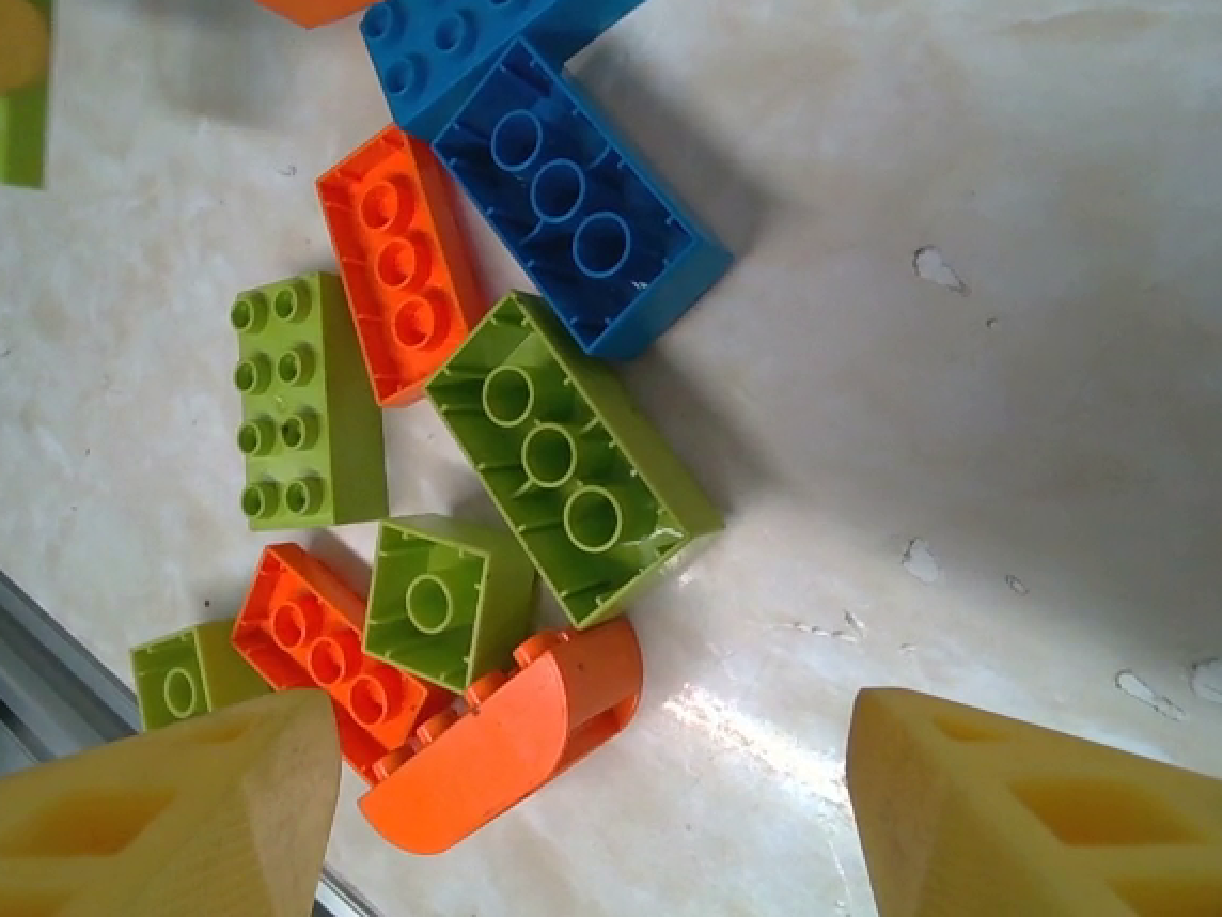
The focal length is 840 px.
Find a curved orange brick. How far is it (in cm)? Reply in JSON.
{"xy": [513, 736], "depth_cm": 16.1}
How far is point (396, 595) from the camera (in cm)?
19.3
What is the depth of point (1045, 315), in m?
0.146
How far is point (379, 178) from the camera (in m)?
0.214
